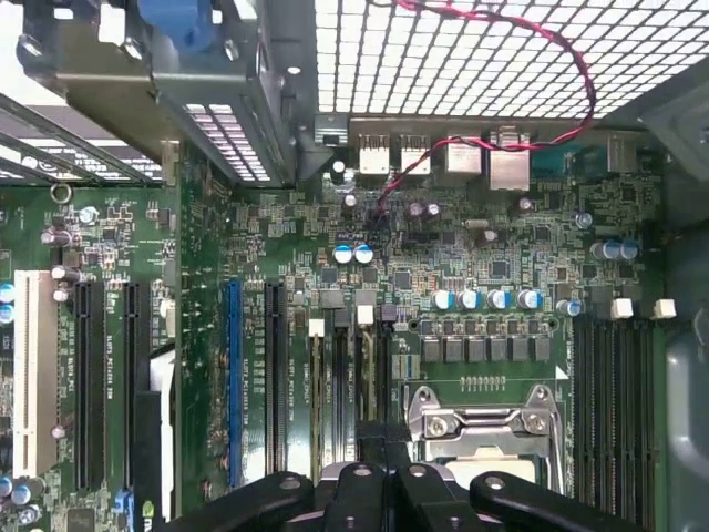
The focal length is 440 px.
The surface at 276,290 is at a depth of one hundred ninety-four millimetres.
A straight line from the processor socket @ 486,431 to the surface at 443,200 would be one hundred eight millimetres long.
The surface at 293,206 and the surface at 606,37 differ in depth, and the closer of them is the surface at 606,37.
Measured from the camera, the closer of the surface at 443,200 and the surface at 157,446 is the surface at 157,446.
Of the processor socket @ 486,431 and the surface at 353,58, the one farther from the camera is the processor socket @ 486,431.
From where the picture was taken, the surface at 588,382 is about two hundred four millimetres away.
